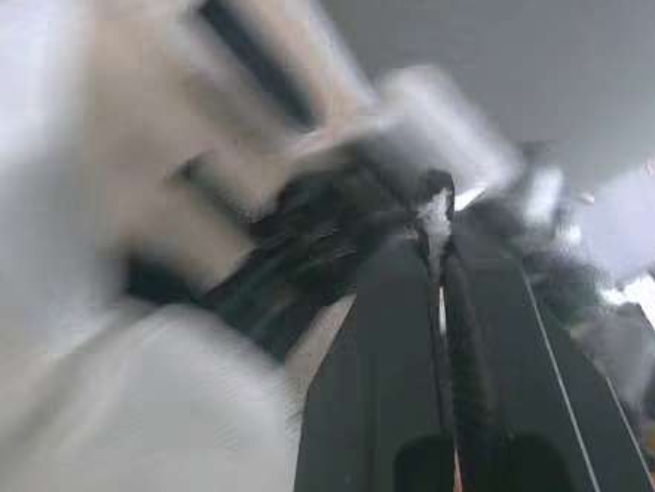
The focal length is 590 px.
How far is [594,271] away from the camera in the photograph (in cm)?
31.4

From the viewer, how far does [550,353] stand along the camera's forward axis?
0.062 metres

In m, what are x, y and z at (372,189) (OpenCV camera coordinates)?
(0.017, -0.021, 0.215)

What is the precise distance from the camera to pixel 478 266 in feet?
0.249

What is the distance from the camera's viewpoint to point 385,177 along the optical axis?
0.213 metres

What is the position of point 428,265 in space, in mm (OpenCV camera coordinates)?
(15, 3, 87)

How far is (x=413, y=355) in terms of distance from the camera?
0.208 ft

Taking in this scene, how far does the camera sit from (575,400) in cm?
6.0

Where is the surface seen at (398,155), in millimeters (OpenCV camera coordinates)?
(26, -33, 210)

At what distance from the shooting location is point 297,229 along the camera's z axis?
22.1cm

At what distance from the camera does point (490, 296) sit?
0.069 m

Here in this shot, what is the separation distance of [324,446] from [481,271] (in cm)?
3.0

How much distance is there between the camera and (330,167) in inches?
8.64

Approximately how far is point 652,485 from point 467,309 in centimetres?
2.7
